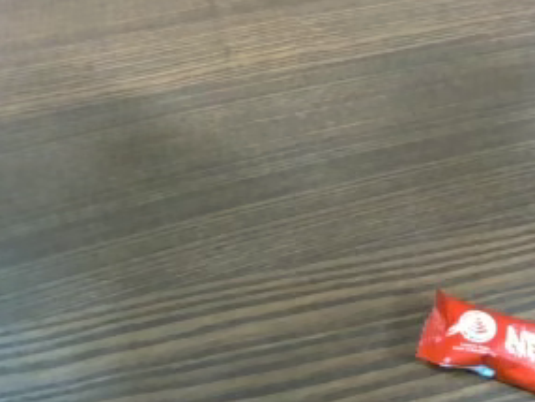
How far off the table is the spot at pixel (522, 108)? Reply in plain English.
It's 0.0 cm up.
